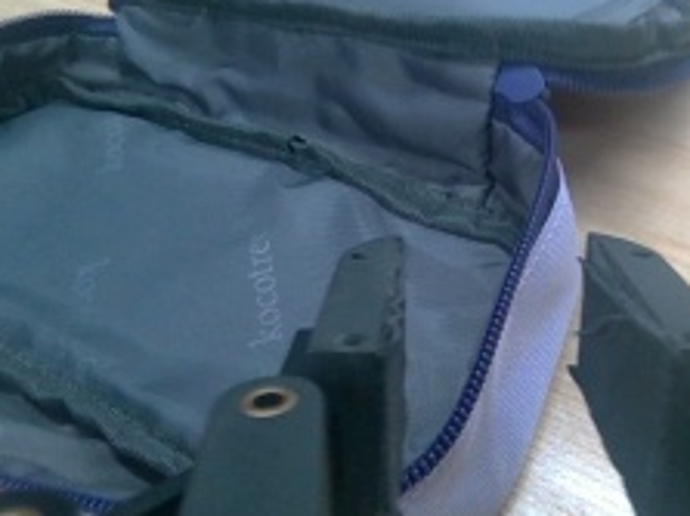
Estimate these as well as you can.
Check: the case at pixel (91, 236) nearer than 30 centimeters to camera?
yes
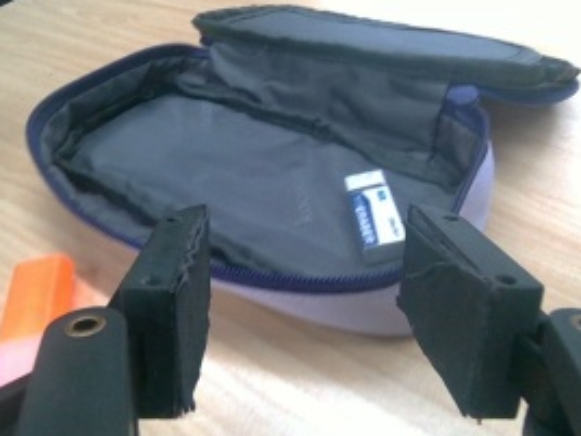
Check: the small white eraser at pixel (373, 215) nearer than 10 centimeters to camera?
no
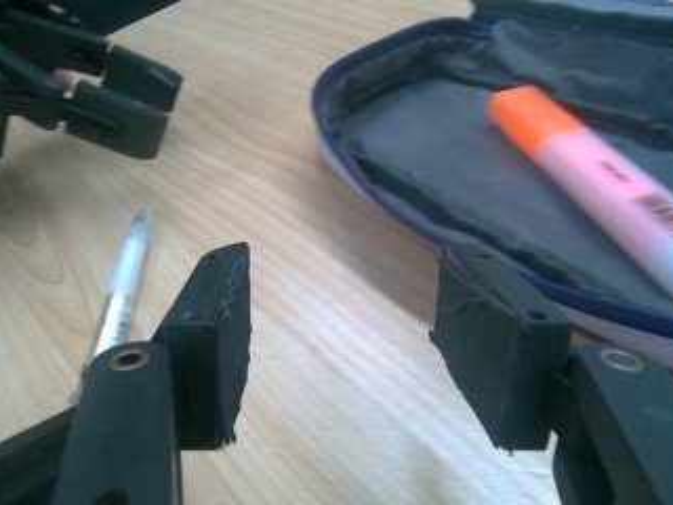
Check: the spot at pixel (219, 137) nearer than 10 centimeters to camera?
no
